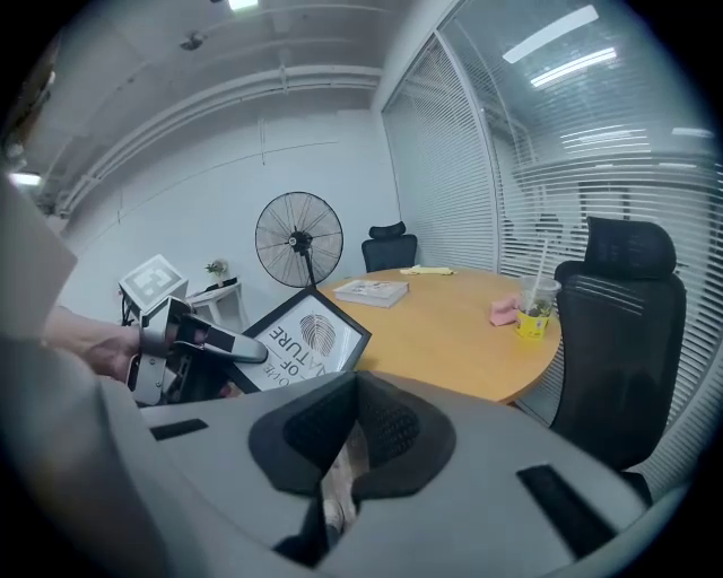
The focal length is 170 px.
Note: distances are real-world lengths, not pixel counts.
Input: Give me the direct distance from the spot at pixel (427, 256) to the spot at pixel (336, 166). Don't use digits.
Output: Five feet.
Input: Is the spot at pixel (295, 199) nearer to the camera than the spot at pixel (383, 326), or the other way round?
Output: The spot at pixel (383, 326).
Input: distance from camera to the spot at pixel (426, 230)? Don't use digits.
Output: Four feet.
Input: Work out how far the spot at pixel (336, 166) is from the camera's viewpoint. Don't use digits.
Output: Five feet.
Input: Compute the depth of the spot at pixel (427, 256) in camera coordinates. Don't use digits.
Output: Five feet.
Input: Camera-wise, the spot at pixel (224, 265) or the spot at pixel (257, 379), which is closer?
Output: The spot at pixel (257, 379).
